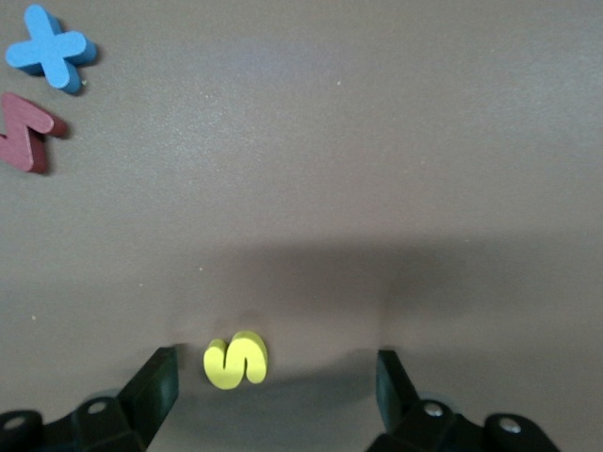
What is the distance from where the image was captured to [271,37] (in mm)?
145

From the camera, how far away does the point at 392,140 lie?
0.148 meters

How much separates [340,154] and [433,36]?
0.197 ft

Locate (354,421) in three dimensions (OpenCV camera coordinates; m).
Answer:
(0.022, 0.084, 0.157)

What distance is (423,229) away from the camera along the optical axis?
0.151 metres

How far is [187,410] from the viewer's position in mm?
156

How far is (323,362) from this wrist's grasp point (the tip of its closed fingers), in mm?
21

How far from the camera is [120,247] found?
150 mm

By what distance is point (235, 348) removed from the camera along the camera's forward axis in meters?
0.146

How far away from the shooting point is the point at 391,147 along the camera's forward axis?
14.8 cm

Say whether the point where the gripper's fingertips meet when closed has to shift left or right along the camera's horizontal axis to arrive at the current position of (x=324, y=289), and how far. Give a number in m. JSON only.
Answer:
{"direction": "right", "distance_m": 0.019}

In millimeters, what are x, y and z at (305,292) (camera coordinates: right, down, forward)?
(1, 27, 153)

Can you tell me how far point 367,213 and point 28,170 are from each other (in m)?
0.133

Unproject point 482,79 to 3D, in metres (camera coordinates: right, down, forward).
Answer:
(0.072, -0.060, 0.146)

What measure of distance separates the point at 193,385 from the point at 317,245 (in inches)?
3.17

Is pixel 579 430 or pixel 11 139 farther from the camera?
pixel 579 430

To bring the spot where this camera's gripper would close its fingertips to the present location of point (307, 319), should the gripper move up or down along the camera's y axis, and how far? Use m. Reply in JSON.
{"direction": "up", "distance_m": 0.021}

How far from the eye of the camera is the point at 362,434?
0.518ft

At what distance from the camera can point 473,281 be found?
15.2 centimetres

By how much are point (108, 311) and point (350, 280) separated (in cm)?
10.3

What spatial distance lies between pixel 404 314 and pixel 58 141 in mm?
159

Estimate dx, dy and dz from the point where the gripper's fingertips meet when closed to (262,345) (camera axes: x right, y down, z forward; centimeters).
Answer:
(-0.6, -1.1, -1.3)

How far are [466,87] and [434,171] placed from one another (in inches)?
1.43
